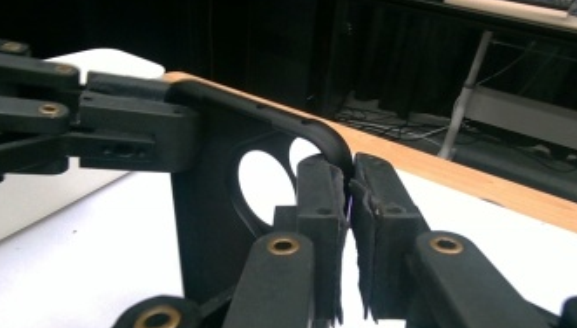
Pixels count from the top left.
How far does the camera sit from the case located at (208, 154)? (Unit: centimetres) 14.2 cm
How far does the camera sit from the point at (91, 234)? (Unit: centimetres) 31.6 cm
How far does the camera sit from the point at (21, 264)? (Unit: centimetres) 28.8 cm
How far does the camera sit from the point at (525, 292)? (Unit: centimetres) 29.7 cm
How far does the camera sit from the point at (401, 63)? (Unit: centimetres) 203.1 cm
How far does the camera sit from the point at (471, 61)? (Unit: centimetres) 188.4 cm
